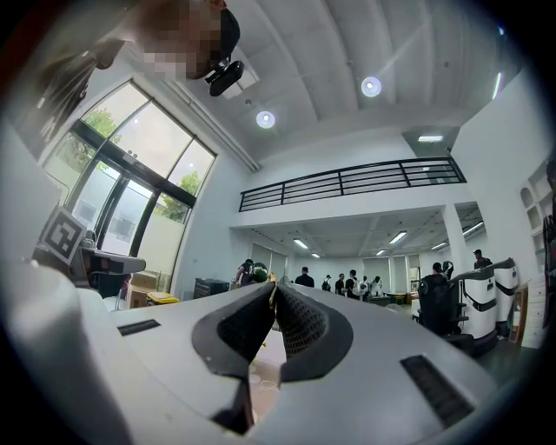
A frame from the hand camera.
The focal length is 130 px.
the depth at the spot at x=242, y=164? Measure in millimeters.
Roughly 4578 mm from the viewpoint.
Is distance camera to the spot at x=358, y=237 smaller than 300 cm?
No
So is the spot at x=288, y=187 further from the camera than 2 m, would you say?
Yes
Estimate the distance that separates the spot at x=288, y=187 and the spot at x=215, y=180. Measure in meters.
About 2.149 m.
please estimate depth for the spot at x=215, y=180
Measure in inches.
Roughly 139.2 in from the viewpoint.
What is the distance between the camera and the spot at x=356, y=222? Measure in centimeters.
311.8 cm or so.
